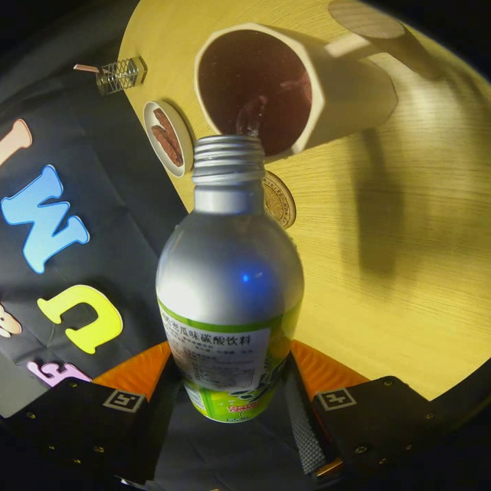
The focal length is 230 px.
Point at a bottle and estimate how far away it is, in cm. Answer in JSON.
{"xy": [229, 279], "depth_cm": 7.4}
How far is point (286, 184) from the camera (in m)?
0.235
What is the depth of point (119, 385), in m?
0.078
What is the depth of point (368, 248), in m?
0.197
